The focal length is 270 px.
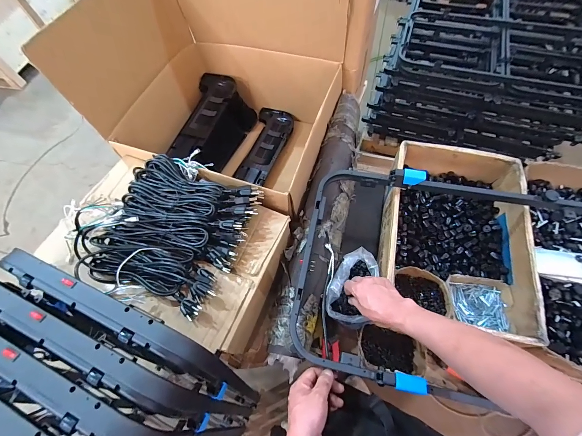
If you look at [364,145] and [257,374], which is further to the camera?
[364,145]

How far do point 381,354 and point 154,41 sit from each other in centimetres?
115.7

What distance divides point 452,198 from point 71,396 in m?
1.015

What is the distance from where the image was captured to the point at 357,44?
82.9 centimetres

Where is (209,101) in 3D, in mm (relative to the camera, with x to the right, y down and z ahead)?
(-307, -442, 1028)

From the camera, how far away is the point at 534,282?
0.644 metres

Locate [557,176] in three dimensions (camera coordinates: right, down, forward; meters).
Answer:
(0.934, -0.146, 0.952)

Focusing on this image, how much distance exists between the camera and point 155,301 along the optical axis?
0.610 meters

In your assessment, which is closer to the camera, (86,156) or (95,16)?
(95,16)

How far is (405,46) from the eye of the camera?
1.445 meters

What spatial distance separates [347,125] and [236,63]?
513mm

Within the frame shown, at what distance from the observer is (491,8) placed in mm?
1830

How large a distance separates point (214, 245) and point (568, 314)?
0.929 m

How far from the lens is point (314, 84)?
0.981m

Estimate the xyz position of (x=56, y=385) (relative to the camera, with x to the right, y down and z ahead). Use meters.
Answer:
(-0.357, 0.256, 0.414)

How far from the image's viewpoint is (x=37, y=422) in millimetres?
398

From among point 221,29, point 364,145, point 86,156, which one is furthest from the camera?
point 86,156

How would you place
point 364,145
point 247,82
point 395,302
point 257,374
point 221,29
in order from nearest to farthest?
point 395,302 < point 221,29 < point 247,82 < point 257,374 < point 364,145

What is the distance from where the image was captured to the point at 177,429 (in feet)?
1.621

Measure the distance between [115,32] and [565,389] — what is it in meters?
1.154

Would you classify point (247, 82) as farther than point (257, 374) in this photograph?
No

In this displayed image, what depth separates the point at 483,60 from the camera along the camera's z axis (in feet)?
5.452

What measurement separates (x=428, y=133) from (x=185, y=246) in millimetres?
1696
